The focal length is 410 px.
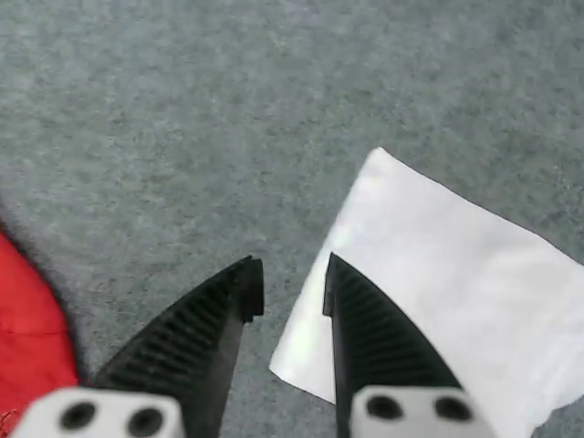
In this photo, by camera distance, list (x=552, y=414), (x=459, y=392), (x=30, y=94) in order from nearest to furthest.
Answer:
(x=459, y=392)
(x=30, y=94)
(x=552, y=414)

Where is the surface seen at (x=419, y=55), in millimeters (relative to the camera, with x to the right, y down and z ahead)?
(79, -95, 249)

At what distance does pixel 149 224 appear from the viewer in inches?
9.62

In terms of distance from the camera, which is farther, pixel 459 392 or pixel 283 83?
pixel 283 83

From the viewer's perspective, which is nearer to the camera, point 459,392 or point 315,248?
point 459,392

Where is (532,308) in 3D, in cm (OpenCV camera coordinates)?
(14.7, 5.7, 25.0)

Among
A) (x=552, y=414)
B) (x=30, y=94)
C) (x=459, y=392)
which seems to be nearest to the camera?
(x=459, y=392)

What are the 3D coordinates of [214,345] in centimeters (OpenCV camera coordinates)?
(-1.6, 3.0, 9.4)

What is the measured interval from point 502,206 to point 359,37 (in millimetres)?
136

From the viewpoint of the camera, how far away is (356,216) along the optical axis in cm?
24.9

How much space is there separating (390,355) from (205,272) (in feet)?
0.566

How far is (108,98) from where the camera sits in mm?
237

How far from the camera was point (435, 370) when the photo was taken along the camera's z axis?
0.284ft

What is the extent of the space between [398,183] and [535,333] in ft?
0.406

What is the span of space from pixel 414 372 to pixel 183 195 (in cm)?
18.6

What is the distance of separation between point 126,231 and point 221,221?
0.182 feet

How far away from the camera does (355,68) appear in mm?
247

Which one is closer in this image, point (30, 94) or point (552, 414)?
point (30, 94)

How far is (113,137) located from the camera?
0.784 ft

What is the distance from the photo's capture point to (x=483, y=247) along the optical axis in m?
0.253

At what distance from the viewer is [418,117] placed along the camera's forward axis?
0.827 feet

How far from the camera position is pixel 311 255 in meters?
0.251

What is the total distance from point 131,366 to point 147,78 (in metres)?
0.193
